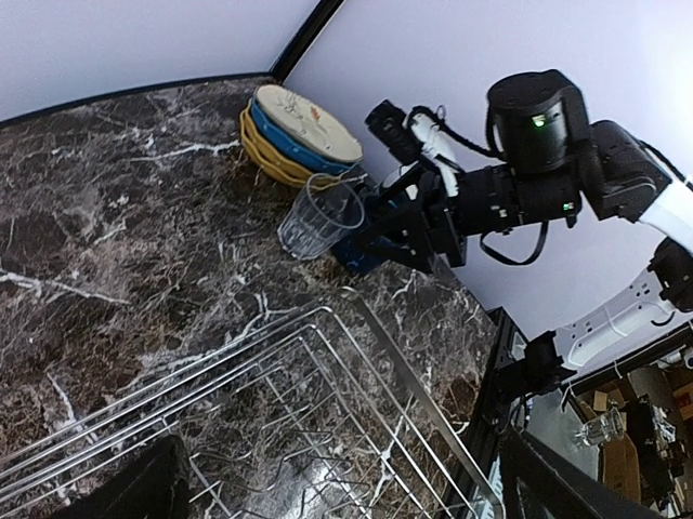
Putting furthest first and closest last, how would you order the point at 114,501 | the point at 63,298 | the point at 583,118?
the point at 63,298 → the point at 583,118 → the point at 114,501

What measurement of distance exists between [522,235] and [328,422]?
53.7 cm

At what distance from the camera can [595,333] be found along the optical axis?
0.443 m

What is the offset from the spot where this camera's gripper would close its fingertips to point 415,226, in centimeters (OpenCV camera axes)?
(6.1, -8.2, 20.5)

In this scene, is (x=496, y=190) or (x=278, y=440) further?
(x=278, y=440)

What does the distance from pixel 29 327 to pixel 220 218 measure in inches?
10.07

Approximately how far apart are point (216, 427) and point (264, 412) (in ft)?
0.178

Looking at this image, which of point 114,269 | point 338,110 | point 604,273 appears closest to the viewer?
point 114,269

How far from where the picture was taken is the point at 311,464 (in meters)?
0.338

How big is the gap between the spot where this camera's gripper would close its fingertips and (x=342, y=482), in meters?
0.309

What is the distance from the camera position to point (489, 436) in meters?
0.518

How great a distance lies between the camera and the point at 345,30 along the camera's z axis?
667 mm

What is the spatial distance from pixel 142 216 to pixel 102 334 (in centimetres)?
14.4

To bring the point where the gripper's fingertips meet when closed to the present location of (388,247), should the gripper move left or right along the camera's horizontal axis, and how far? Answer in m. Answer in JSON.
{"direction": "right", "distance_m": 0.044}

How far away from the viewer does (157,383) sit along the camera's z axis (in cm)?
29.4

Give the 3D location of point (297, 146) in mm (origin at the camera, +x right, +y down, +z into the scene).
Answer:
(-53, -152, 477)

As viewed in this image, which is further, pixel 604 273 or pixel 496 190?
pixel 604 273

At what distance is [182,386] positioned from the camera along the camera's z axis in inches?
12.10

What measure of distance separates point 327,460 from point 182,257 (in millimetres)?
265

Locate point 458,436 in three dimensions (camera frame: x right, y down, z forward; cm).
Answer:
(17.6, 25.5, 48.0)

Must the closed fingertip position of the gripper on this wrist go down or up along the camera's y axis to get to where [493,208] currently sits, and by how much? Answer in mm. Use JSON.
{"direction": "up", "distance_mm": 98}

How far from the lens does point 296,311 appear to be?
0.434m

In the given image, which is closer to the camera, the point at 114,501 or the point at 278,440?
the point at 114,501

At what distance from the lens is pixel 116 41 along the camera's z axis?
375mm

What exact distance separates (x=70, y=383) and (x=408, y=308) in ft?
1.518

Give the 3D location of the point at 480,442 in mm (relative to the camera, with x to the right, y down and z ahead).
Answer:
(220, 280, 496)

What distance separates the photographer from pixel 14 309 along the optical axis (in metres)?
0.238
